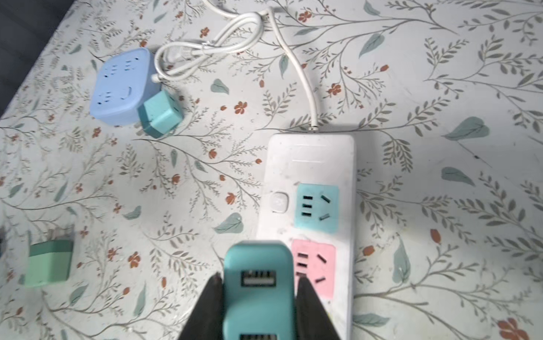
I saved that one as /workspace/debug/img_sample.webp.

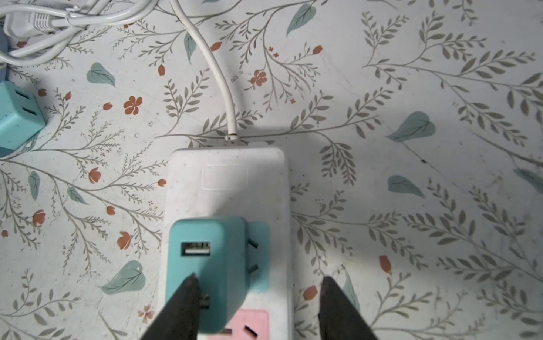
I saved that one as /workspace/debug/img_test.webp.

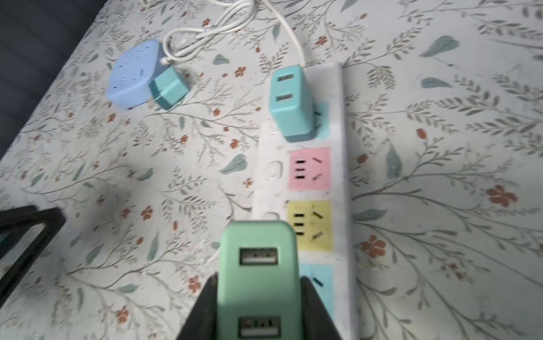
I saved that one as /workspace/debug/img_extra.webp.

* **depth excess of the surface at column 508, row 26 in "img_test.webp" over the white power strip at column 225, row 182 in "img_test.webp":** 1.1 in
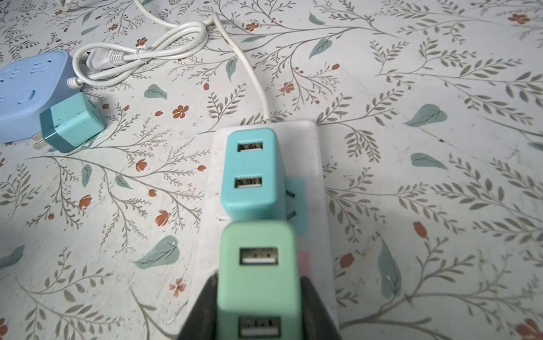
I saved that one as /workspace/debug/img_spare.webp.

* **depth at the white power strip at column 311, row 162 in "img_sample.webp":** 8.5 in
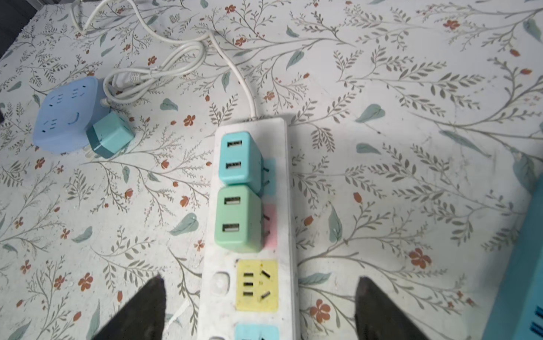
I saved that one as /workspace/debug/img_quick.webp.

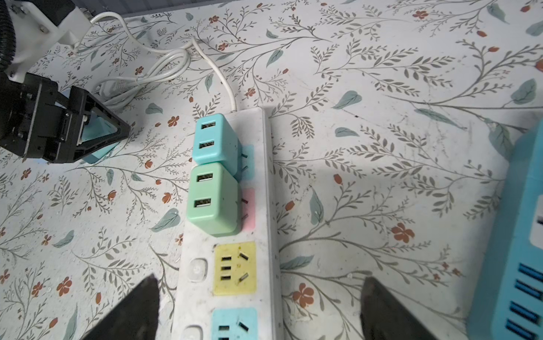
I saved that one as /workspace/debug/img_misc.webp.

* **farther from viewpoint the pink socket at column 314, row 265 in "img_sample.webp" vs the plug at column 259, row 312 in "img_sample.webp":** the pink socket
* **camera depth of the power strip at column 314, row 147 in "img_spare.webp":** 6.6 in
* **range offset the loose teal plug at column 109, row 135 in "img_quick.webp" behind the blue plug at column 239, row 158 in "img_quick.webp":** 4.2 in
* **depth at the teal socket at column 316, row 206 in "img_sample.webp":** 8.1 in
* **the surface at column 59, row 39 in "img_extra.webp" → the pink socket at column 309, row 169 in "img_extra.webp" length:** 27.6 in
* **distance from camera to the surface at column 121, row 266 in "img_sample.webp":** 11.2 in
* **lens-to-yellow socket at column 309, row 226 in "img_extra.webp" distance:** 7.5 in
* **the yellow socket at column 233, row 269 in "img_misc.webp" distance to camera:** 7.6 in
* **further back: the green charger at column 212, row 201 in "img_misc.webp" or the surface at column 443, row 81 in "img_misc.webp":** the surface at column 443, row 81 in "img_misc.webp"
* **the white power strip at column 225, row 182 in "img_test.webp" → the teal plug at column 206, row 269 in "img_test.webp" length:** 2.4 in
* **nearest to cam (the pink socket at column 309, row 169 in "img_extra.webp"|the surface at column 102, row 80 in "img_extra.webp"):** the pink socket at column 309, row 169 in "img_extra.webp"
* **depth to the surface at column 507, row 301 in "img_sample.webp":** 7.2 in
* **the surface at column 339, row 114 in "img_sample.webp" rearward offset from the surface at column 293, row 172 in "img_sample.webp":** 1.3 in
